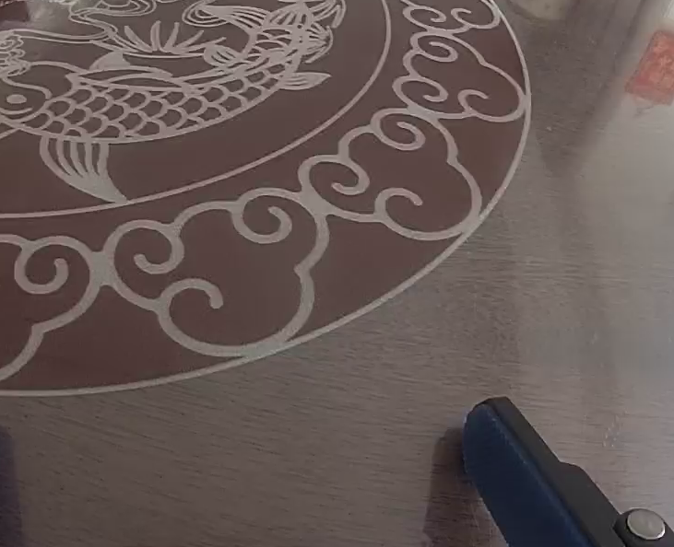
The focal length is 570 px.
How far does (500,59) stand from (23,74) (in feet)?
0.59

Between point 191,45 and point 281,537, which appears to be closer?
point 281,537

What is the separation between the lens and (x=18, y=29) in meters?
0.18

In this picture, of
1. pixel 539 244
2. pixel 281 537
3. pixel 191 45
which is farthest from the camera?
pixel 191 45

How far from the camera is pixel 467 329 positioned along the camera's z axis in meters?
0.14

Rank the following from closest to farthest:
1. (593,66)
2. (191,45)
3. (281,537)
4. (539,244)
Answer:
1. (281,537)
2. (539,244)
3. (191,45)
4. (593,66)

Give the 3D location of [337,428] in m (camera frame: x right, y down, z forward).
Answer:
(0.001, 0.034, 0.122)

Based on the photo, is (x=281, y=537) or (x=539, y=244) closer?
(x=281, y=537)

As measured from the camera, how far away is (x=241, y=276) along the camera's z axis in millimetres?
139

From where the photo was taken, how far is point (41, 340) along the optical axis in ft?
0.39

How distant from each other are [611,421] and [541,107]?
11.8cm

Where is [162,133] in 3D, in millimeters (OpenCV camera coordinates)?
(-51, -42, 160)

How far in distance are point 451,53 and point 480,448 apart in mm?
153

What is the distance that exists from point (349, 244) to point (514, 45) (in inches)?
5.27

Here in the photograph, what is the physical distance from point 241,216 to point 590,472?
0.369ft

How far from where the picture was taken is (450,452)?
0.404ft

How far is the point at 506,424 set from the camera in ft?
0.34

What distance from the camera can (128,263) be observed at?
0.443 ft

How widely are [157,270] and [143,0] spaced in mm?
131

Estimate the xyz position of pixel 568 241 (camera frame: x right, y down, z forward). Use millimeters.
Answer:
(71, -9, 164)

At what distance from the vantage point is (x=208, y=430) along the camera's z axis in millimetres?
117

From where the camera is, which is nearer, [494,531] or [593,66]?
[494,531]

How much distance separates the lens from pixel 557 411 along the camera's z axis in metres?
0.13
